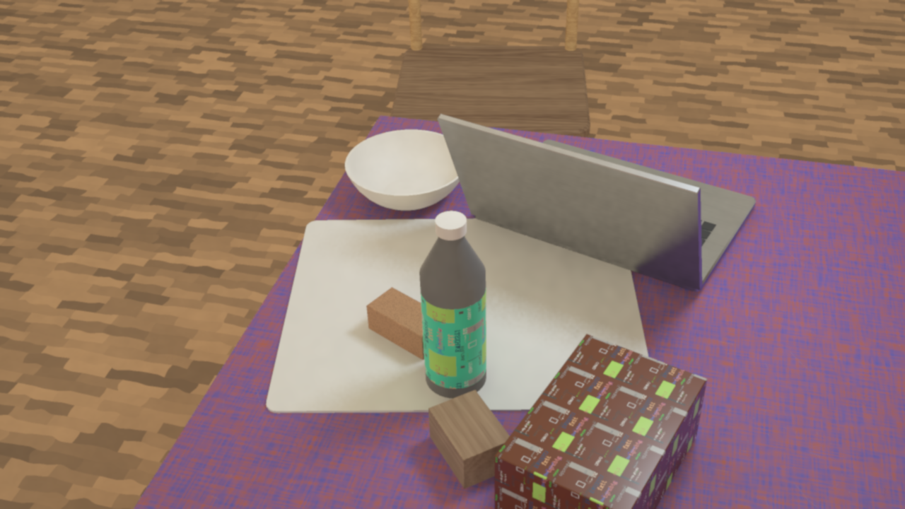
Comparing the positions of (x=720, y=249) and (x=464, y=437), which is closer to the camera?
(x=464, y=437)

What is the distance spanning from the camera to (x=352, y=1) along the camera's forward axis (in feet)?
12.47

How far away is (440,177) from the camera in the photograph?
4.468 feet

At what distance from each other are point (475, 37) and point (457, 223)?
2.69 meters

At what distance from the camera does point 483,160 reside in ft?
3.79

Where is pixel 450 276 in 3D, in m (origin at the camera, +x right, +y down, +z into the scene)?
(-0.002, 0.022, 0.942)

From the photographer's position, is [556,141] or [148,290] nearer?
[556,141]

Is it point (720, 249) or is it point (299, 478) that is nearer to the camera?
point (299, 478)

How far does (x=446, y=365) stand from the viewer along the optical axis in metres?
1.01

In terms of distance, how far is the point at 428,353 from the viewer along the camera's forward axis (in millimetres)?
1014

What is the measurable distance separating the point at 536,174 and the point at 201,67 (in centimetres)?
251.7

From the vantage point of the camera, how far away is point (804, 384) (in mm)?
1041

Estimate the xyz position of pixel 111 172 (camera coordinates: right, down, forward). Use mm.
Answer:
(-1002, -242, 2856)

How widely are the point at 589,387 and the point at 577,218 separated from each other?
0.938 ft

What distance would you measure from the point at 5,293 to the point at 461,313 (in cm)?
184.3

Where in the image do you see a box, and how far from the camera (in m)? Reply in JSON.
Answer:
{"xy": [398, 320], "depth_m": 1.081}

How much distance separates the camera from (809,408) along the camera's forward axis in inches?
39.94

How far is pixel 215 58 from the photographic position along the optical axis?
3.43 meters

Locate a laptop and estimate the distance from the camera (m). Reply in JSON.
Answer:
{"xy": [596, 203], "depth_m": 1.110}
